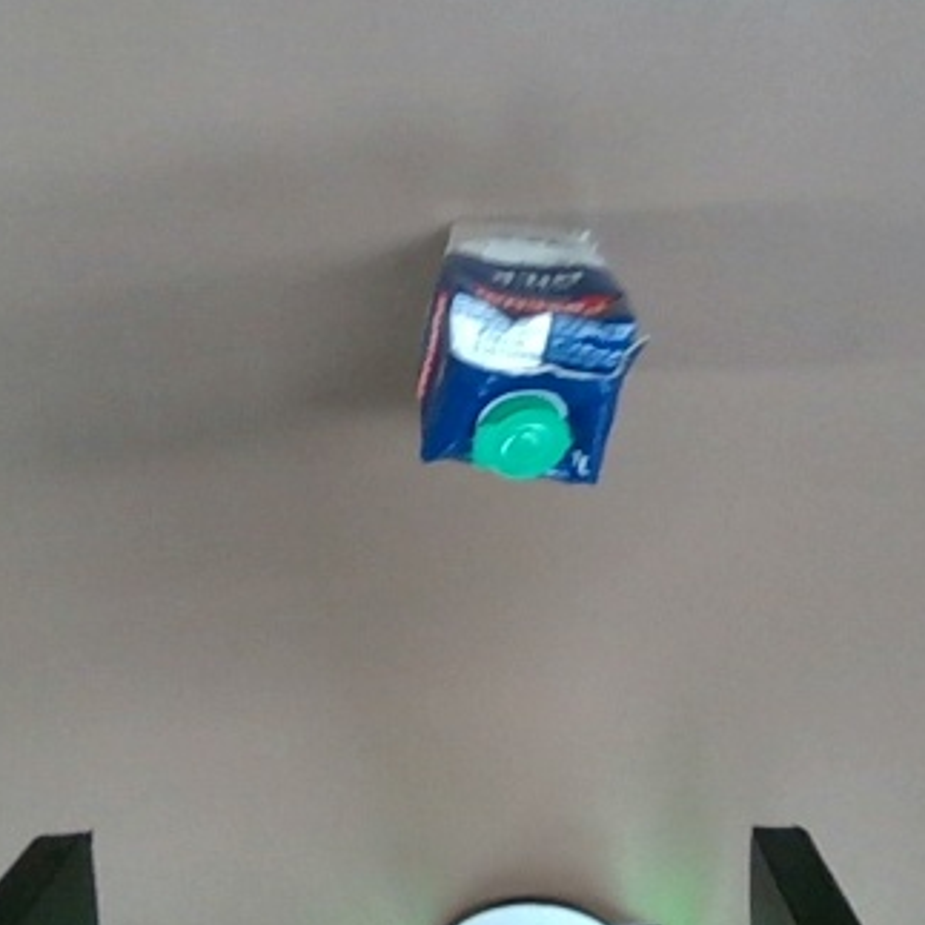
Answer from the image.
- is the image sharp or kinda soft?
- It's soft and a bit grainy, so the small print is hard to read.
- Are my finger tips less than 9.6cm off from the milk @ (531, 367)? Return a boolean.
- false
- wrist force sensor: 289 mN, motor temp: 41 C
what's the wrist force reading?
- The wrist force sensor reads 289 mN.
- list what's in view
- A blue carton with a green cap, a plain grey-brown surface, two dark gripper tips and part of a round white thing with a dark rim.
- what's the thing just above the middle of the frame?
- It's a carton, seen from above.
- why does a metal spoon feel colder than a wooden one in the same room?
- Metal conducts heat away from your hand faster than wood does.
